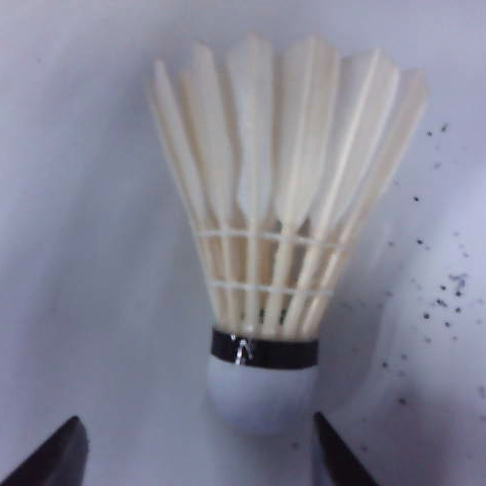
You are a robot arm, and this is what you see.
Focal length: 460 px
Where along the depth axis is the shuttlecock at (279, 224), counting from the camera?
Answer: About 10 cm.
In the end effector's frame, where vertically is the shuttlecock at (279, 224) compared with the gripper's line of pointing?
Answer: Up: 3 cm.
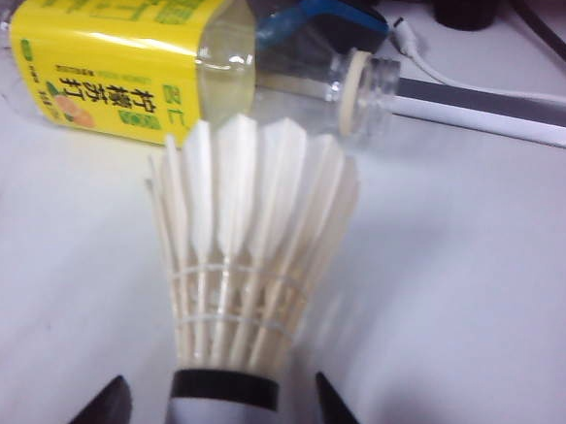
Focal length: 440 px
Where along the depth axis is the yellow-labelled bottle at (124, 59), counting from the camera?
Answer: About 16 cm.
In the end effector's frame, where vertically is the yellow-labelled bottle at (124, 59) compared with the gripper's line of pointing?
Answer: Up: 4 cm.
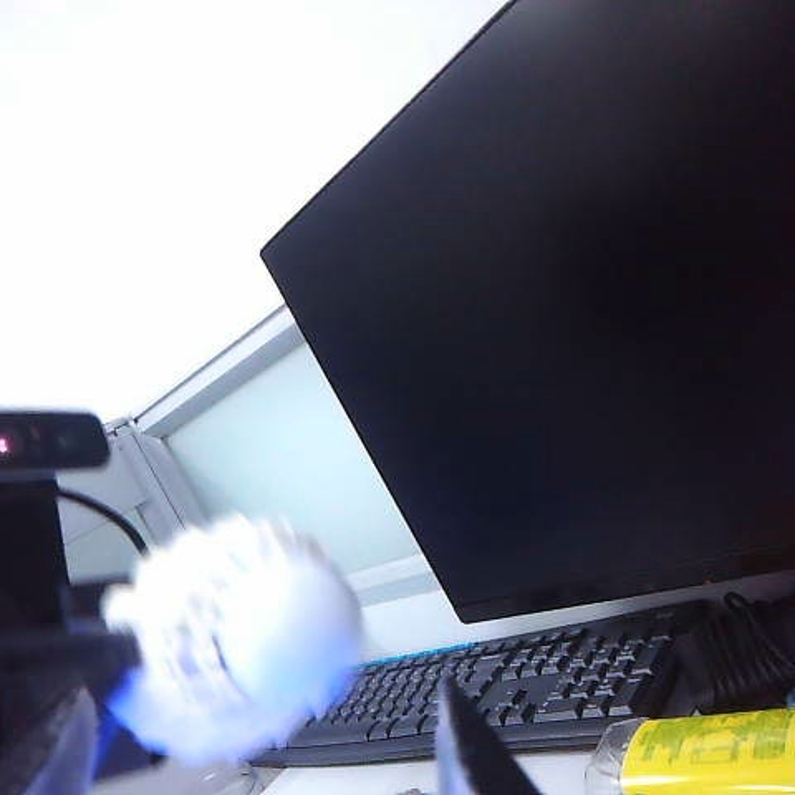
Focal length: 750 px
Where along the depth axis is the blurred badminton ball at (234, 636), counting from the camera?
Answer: About 17 cm.
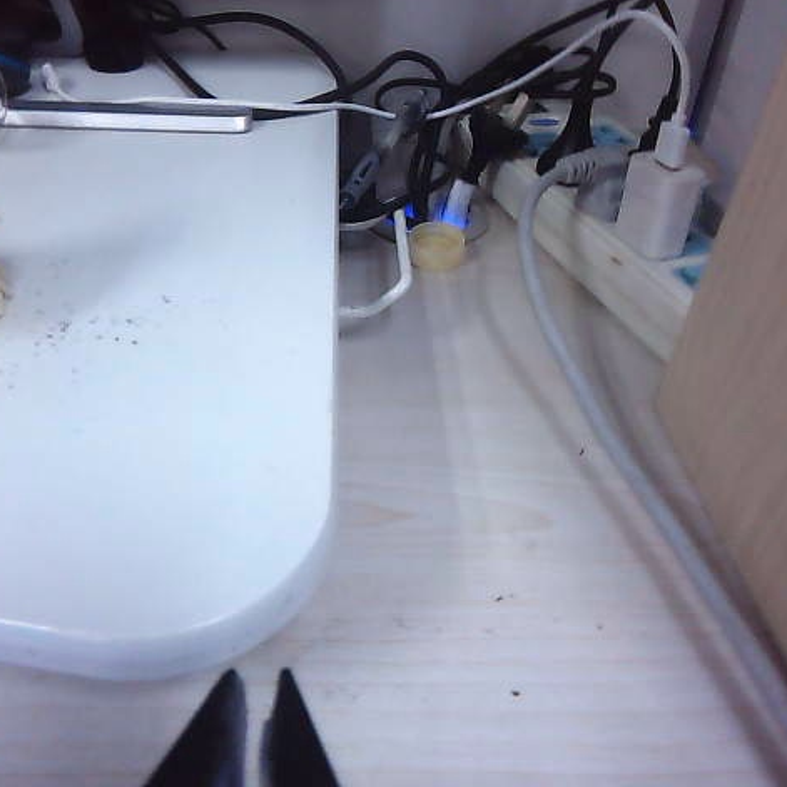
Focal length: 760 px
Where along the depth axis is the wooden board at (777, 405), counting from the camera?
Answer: About 23 cm.
